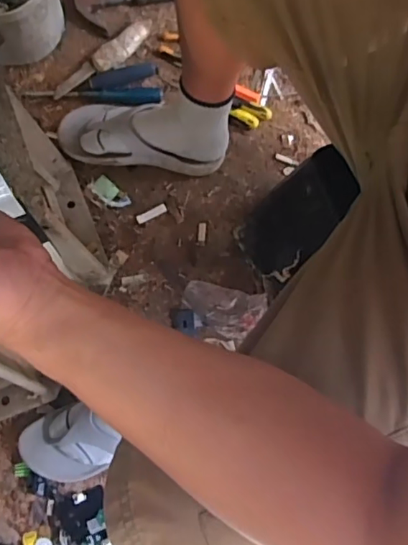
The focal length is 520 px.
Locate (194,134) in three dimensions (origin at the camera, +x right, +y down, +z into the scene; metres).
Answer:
(-0.021, -0.212, 0.796)

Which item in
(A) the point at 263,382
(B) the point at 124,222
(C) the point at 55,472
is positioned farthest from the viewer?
(B) the point at 124,222

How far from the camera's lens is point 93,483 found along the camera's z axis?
2.533 feet

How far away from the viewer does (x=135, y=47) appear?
0.888 m

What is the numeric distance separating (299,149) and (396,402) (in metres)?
0.638

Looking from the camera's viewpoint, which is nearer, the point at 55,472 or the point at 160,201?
the point at 55,472

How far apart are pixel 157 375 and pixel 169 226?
61.0cm

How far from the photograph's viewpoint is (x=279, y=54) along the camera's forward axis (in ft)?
1.650

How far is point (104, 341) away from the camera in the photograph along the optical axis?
0.270m

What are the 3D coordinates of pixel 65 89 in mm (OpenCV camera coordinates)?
(-248, -319, 879)

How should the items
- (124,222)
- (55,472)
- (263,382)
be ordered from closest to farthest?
1. (263,382)
2. (55,472)
3. (124,222)

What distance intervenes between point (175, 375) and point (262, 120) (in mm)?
725

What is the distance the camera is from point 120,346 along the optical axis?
27.2 centimetres

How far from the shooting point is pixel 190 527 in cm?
31.4

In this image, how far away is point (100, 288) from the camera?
2.654 feet

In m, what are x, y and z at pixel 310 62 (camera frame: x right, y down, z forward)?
(0.091, -0.188, 0.478)

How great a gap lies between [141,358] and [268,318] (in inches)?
5.79

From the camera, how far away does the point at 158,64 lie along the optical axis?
2.978 feet

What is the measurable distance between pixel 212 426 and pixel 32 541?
0.628 meters

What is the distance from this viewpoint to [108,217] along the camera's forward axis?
0.861m

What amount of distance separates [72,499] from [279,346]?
533mm
